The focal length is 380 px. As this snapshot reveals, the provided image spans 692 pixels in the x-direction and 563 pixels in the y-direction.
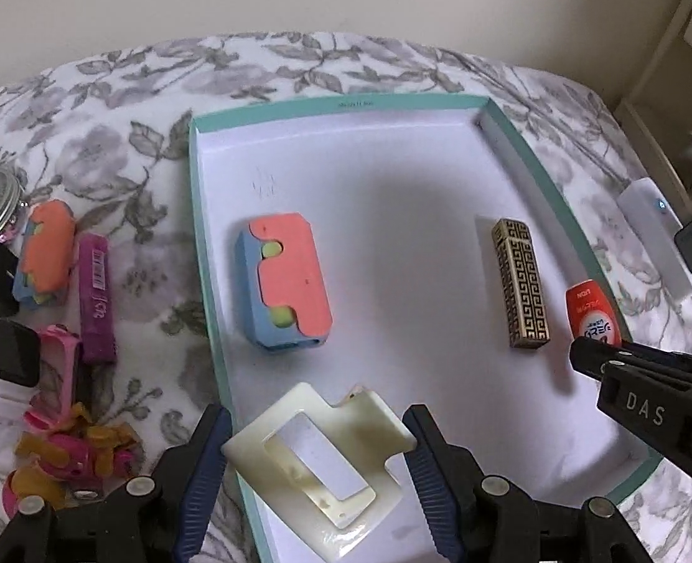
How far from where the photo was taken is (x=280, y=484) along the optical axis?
0.095 meters

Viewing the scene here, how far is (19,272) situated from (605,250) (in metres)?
0.415

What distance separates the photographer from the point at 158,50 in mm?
310

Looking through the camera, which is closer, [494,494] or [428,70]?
[494,494]

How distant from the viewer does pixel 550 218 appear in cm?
24.3

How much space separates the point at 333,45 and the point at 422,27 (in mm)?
111

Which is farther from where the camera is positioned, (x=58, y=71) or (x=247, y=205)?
(x=58, y=71)

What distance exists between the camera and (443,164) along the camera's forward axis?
0.262 metres

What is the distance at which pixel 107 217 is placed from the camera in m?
0.212

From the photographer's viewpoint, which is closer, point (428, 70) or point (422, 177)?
point (422, 177)

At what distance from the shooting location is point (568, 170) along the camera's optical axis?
0.959 feet

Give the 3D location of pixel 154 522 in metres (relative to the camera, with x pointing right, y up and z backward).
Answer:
(-0.040, -0.051, -0.062)

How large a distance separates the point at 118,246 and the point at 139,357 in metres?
0.075

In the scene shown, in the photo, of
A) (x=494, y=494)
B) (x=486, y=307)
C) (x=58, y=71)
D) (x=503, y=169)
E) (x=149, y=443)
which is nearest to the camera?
(x=494, y=494)

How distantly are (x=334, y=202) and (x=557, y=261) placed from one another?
157mm

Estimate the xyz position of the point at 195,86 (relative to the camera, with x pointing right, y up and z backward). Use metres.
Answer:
(-0.125, 0.171, -0.280)

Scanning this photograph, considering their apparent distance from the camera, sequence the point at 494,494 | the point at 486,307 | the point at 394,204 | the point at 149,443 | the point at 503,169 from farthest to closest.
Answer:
the point at 503,169 > the point at 394,204 > the point at 486,307 > the point at 149,443 > the point at 494,494

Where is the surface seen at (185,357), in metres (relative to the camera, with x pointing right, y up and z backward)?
(-0.082, -0.038, -0.180)

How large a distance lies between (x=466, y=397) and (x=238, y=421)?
116 mm

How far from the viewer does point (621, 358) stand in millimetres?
126

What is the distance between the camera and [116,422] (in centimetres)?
15.8

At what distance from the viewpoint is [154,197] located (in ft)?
0.730

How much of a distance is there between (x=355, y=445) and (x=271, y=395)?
81 mm
